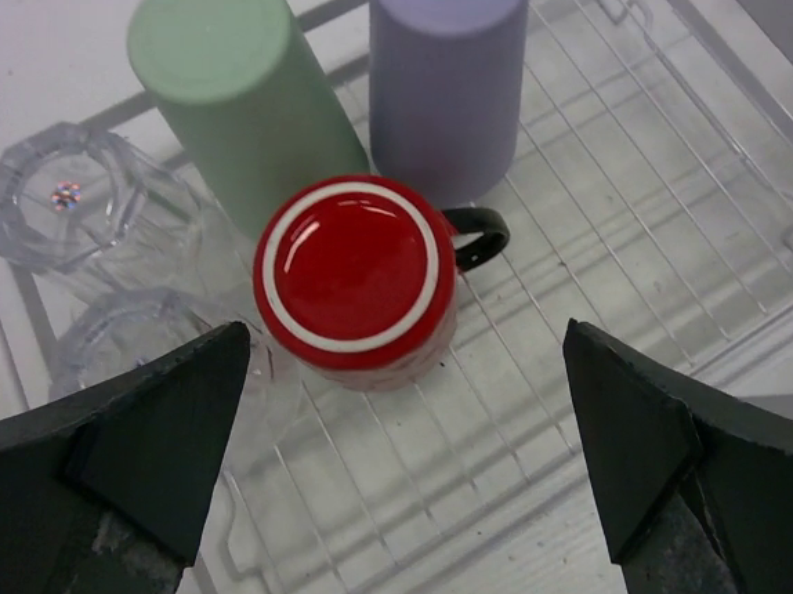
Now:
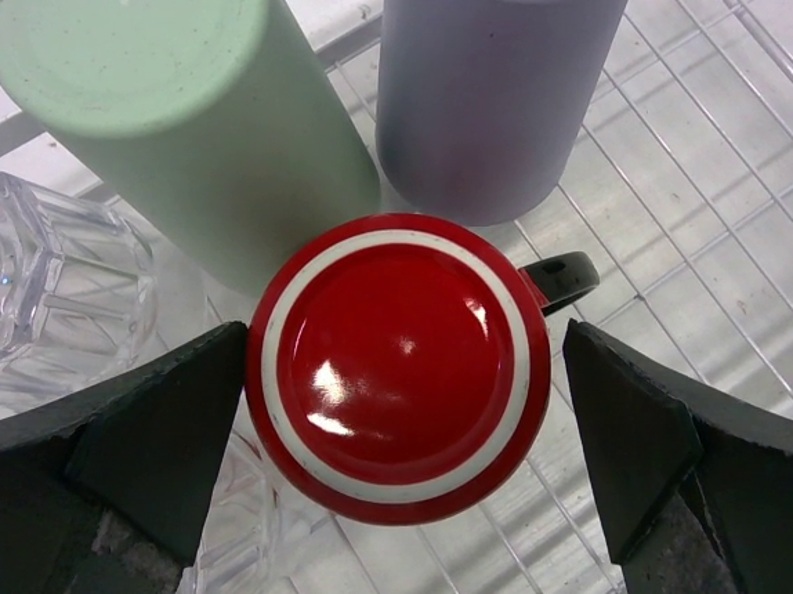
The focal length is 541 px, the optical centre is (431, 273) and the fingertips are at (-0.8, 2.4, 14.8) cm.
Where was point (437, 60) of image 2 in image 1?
[398, 81]
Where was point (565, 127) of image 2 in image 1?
[499, 128]
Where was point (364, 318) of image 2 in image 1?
[336, 242]
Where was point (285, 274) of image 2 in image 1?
[283, 208]
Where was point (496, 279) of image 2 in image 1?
[422, 219]
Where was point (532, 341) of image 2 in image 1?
[441, 263]
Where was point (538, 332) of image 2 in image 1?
[446, 256]
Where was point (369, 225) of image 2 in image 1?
[344, 178]
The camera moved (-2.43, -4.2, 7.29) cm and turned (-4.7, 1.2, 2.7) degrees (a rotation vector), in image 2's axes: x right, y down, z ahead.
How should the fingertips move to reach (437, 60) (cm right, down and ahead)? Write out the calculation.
Match in image 1: (398, 81)
Lens distortion: small
Without the rotation = (398, 81) rotated by (4.7, -1.2, -2.7) degrees = (375, 31)
Shift in x = 375 - 437 = -62 px
Pixels from centre = 375 - 431 = -56 px
Depth = (focal length * move right - pixels from centre * move ahead) / shift = (541 * (-2.43) - (-56) * 7.29) / (-62) = (-1314.63 - (-408.24)) / (-62) = -906.39 / (-62) = 14.6 cm
Right of the camera = (x - centre x) * depth / focal length = (437 - 431) * 14.6 / 541 = 0.2 cm
Down from the camera = (y - centre y) * depth / focal length = (60 - 273) * 14.6 / 541 = -5.7 cm
Offset = (right, down, depth) - fingertips = (0.2, -5.7, 14.6) - (-0.8, 2.4, 14.8) = (1.0, -8.1, -0.2) cm
Between the fingers? no
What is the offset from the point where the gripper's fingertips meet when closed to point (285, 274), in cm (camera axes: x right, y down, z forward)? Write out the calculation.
Match in image 1: (283, 208)
Lens distortion: small
Without the rotation = (283, 208) rotated by (4.7, -1.2, -2.7) degrees = (265, 169)
Shift in y = 169 - 274 = -105 px
Pixels from centre = 169 - 273 = -104 px
Depth = (focal length * move down - pixels from centre * move ahead) / shift = (541 * (-4.2) - (-104) * 7.29) / (-105) = (-2272.2 - (-758.16)) / (-105) = -1514.04 / (-105) = 14.4 cm
Right of the camera = (x - centre x) * depth / focal length = (285 - 431) * 14.4 / 541 = -3.9 cm
Down from the camera = (y - centre y) * depth / focal length = (274 - 273) * 14.4 / 541 = 0.0 cm
Offset = (right, down, depth) - fingertips = (-3.9, 0.0, 14.4) - (-0.8, 2.4, 14.8) = (-3.1, -2.4, -0.4) cm
Between the fingers? no
